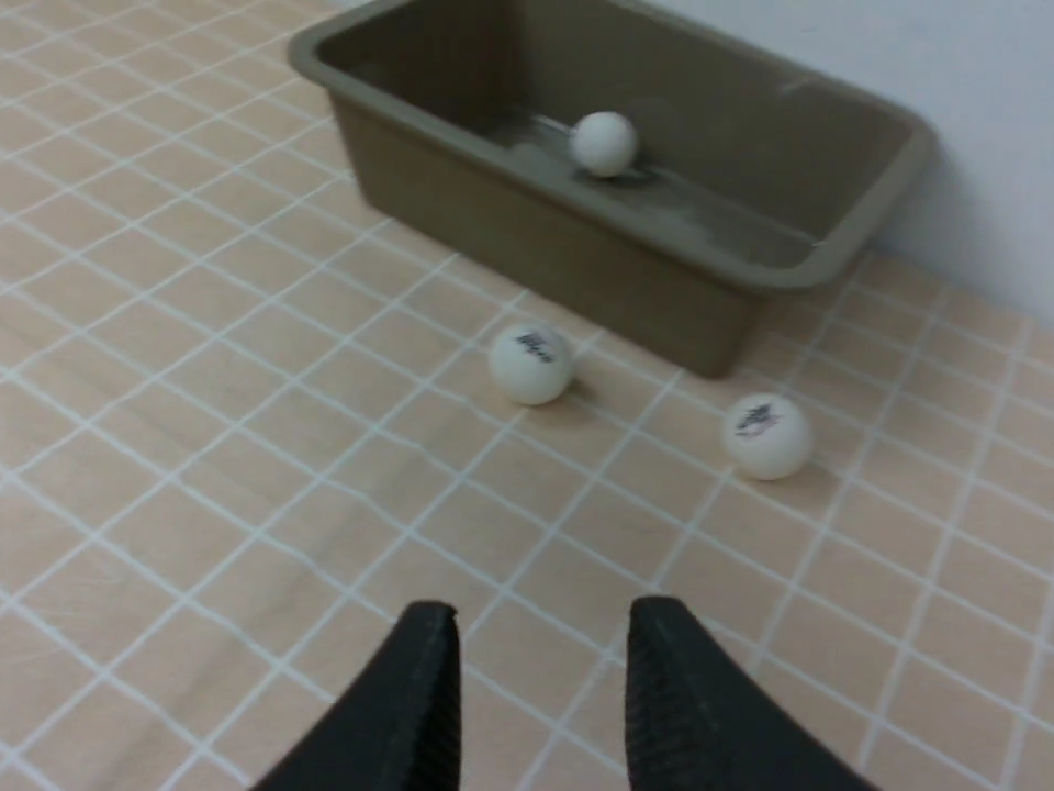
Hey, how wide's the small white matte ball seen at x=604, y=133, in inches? 1.6 inches
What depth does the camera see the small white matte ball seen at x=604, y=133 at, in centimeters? 61.6 centimeters
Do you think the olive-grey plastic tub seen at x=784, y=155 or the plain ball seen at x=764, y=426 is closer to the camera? The plain ball
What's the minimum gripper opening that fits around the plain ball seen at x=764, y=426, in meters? 0.036 meters
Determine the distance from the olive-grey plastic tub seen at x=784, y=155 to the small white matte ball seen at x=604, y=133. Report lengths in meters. 0.110 meters
